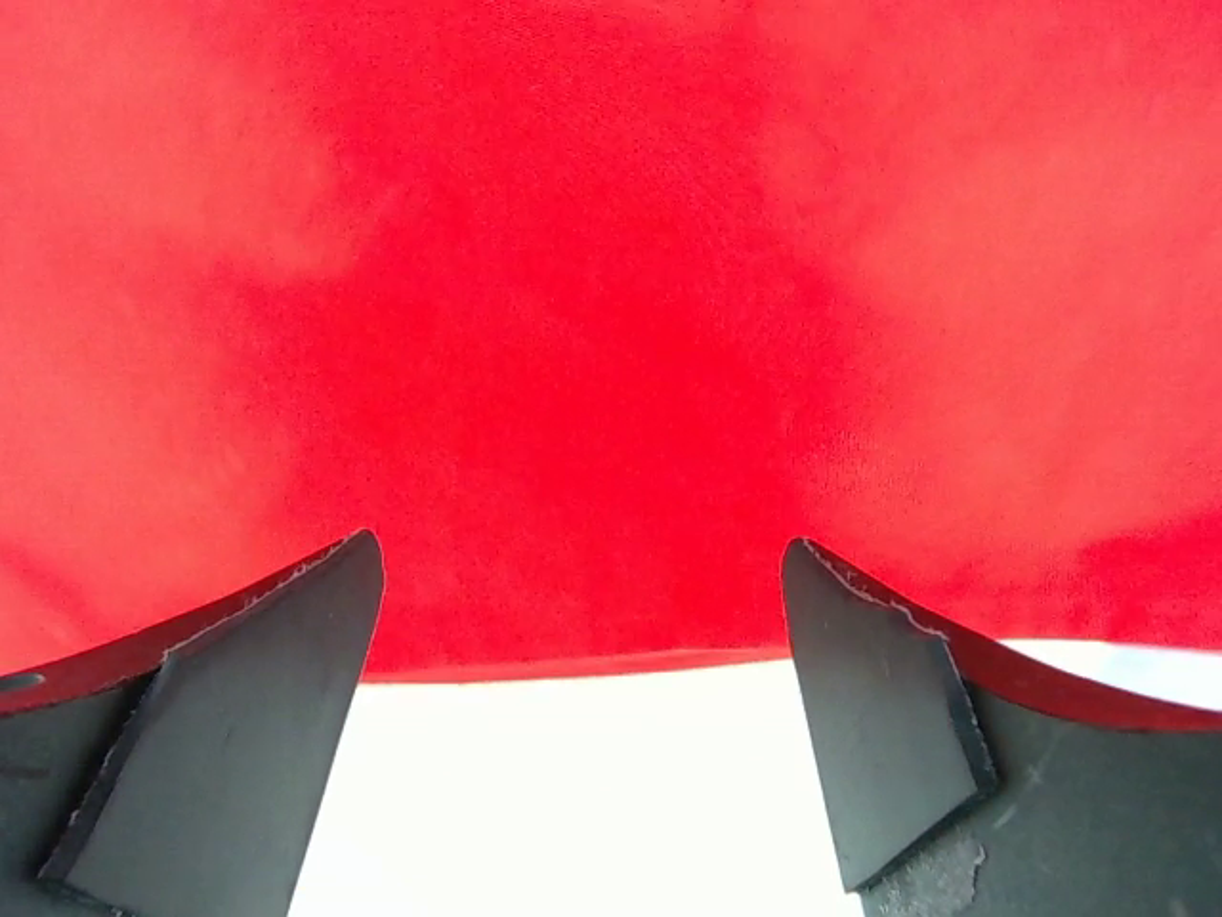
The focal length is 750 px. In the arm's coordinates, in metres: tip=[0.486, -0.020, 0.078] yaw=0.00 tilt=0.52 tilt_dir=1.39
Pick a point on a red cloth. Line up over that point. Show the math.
Red cloth: pixel (587, 297)
Where the gripper would land: (566, 451)
Gap right in the picture ≈ 0.006 m
Gap up in the picture ≈ 0.041 m
Picture right, in the arm's axes = (cos(yaw), sin(yaw)) = (cos(0.00), sin(0.00)) = (1.000, 0.000)
Picture up, in the arm's axes = (-sin(yaw), cos(yaw)) = (0.000, 1.000)
Move = gap right × picture right + gap up × picture up = 0.006 × (1.000, 0.000) + 0.041 × (0.000, 1.000) = (0.006, 0.041) m
Target = tip + move = (0.486, -0.020) + (0.006, 0.041) = (0.492, 0.021) m
Distance to move = √(0.006² + 0.041²) = 0.041 m
Lined up before moving (within 0.02 m)? 0.041 ≥ 0.02, so no
